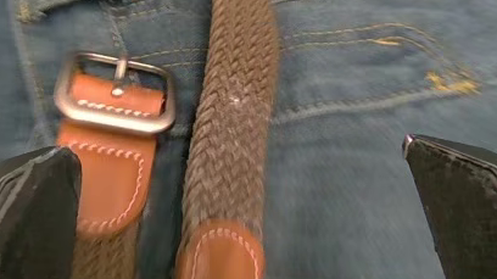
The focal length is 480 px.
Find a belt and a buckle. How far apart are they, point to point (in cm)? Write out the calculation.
Belt: pixel (229, 45), depth ≈ 15.3 cm
Buckle: pixel (115, 91), depth ≈ 14.8 cm
Difference in the image plane ≈ 3.9 cm
Depth difference = 15.3 - 14.8 = 0.5 cm
Distance = √(difference in the image plane² + depth difference²) = √(3.9² + 0.5²) = 3.9 cm
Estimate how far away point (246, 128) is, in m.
0.14
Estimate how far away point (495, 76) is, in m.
0.19
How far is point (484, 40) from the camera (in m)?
0.20
